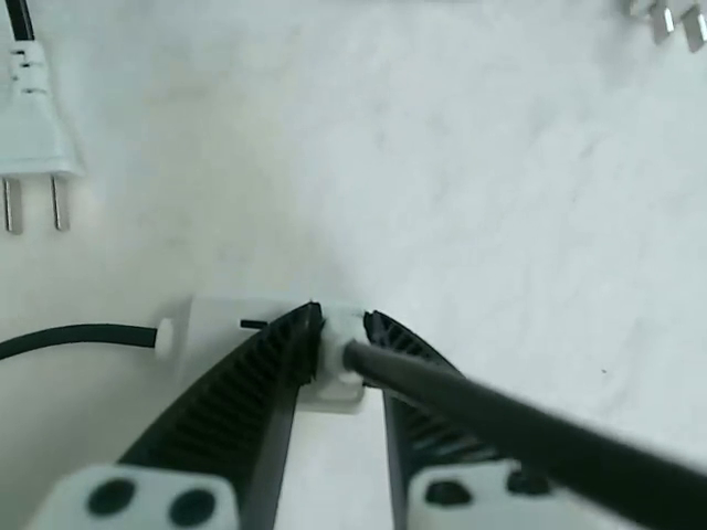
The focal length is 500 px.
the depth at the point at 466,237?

15.8 centimetres

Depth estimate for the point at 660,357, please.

16.0 centimetres

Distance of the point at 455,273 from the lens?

15.7 centimetres

